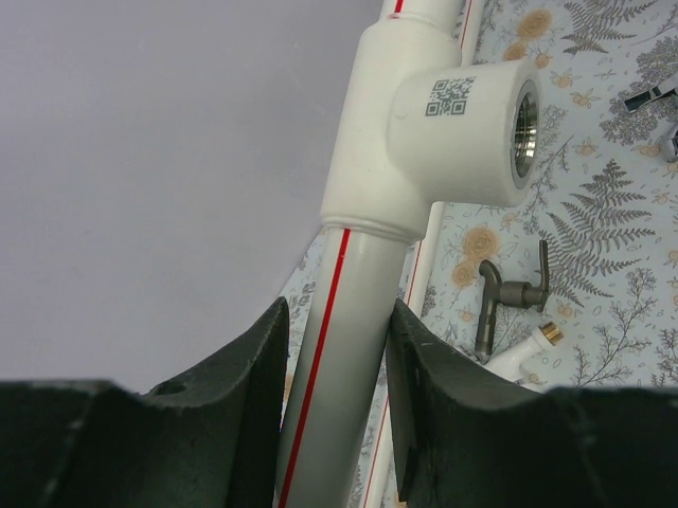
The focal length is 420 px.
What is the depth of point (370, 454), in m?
0.534
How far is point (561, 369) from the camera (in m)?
0.421
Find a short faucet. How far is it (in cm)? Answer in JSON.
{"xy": [512, 293], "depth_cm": 44.3}
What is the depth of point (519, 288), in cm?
44.1
